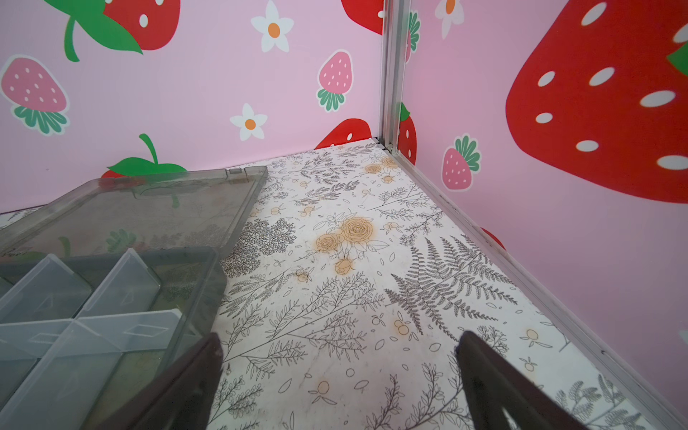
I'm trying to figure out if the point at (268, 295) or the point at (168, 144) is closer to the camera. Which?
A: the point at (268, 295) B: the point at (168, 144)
A
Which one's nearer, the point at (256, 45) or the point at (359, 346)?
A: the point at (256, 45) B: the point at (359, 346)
B
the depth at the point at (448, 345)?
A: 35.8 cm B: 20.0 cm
B
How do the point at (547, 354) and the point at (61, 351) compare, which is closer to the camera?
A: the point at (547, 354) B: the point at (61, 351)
B
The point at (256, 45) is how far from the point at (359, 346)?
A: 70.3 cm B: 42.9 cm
B
